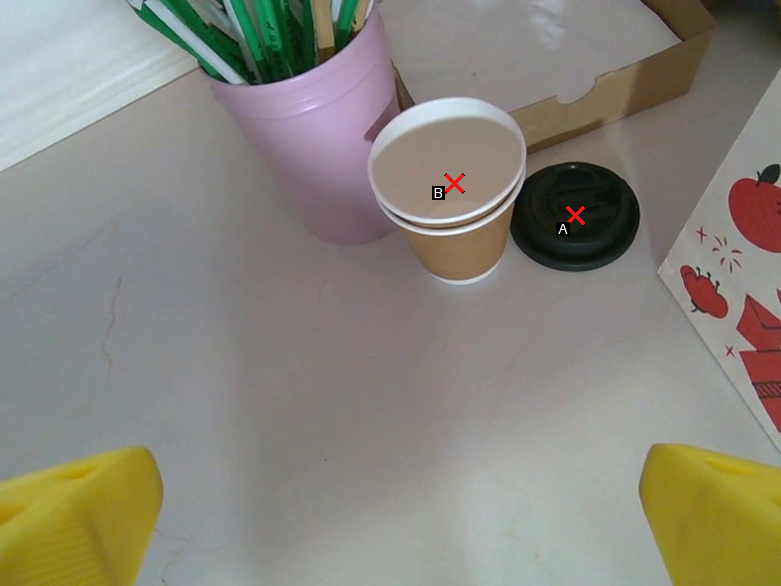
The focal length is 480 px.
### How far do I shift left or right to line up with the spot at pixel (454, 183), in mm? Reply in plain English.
34mm right, more or less.

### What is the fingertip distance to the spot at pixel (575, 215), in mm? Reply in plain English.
280mm away.

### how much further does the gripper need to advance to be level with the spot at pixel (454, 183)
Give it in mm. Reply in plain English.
About 212mm along the axis.

